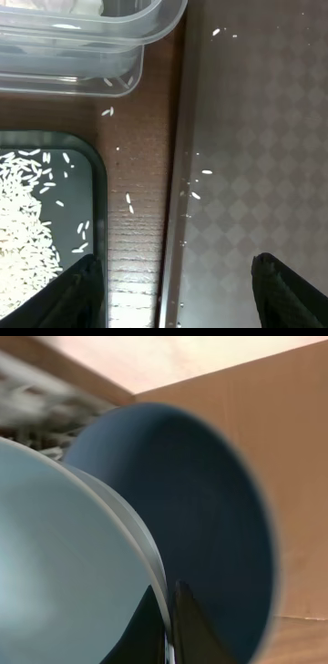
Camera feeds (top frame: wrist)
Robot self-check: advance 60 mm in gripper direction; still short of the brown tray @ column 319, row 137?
Yes
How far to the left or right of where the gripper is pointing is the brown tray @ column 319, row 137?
11.0 cm right
